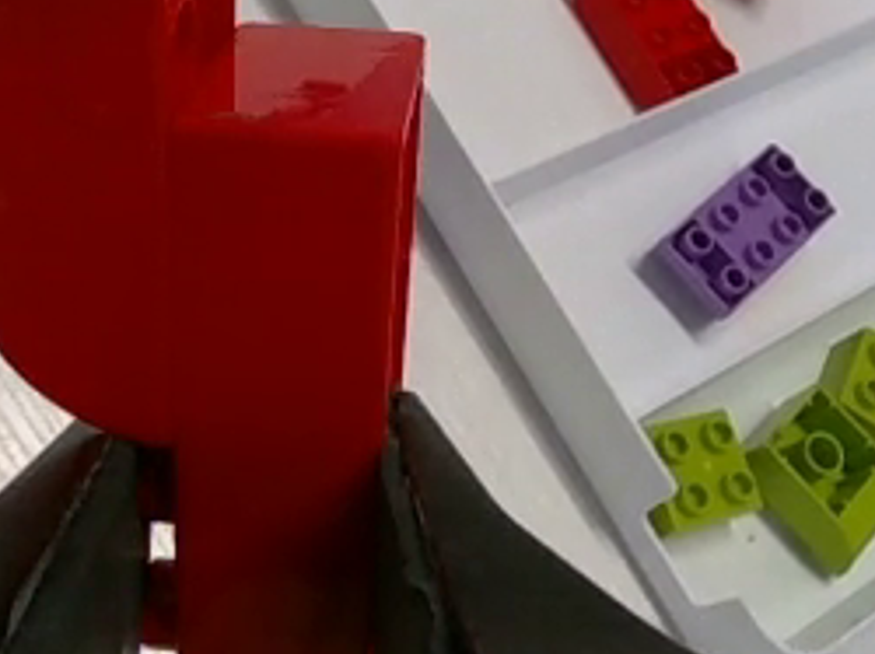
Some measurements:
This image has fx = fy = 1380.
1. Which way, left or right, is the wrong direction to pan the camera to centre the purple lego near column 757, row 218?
Left
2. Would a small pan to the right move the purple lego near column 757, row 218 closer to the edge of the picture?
No
